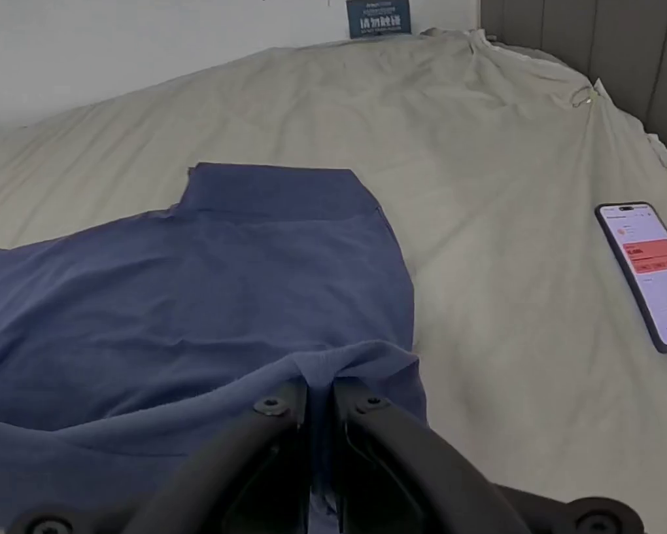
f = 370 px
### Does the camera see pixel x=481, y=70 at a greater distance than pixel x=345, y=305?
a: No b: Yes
b

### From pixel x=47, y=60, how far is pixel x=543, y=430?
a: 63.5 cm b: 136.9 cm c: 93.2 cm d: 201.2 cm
b

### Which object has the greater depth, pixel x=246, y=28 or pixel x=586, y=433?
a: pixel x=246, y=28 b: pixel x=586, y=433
a

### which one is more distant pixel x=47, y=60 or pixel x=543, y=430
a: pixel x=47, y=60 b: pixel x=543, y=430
a

